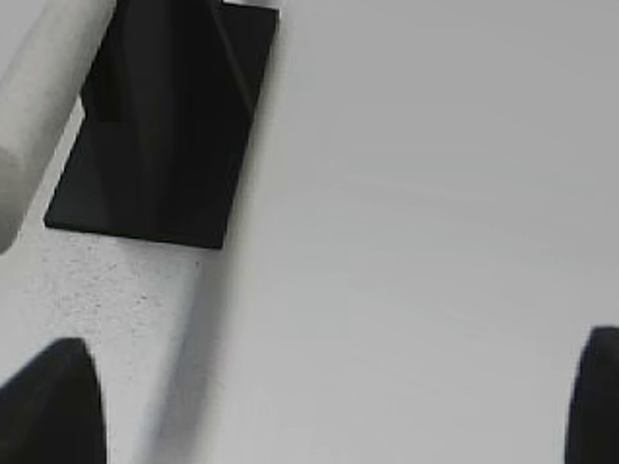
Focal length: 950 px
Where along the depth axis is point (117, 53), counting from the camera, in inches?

13.4 in

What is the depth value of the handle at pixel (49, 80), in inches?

11.0 in

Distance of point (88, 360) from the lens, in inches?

4.4 in

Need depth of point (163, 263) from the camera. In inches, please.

16.5 in

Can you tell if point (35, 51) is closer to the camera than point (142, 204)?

yep

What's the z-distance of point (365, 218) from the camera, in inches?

17.2 in

